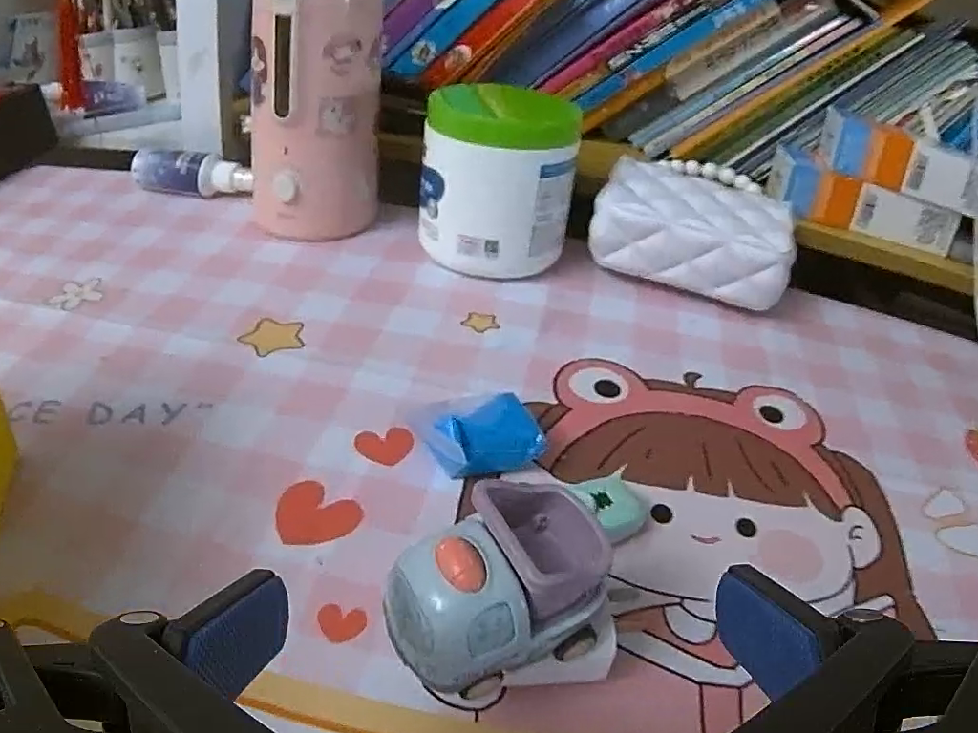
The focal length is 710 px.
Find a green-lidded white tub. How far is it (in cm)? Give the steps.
Position in the image: (499, 178)
Edge pixels: (421, 172), (572, 192)
Apparent span = √((572 - 421)² + (192 - 172)²) = 152 px
True span ≈ 8.8 cm
Distance = focal length · true span / apparent span = 710 · 8.8 / 152 = 41.1 cm
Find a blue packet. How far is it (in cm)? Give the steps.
Position in the image: (482, 431)
Edge pixels: (426, 446), (539, 426)
Apparent span = √((539 - 426)² + (446 - 426)²) = 115 px
True span ≈ 4.6 cm
Distance = focal length · true span / apparent span = 710 · 4.6 / 115 = 28.4 cm
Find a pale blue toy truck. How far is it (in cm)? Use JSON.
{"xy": [495, 603], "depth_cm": 17.0}
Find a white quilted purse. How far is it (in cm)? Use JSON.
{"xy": [693, 232], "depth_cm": 39.3}
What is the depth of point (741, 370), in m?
0.375
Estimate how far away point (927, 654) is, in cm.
8.3
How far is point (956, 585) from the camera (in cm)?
26.4
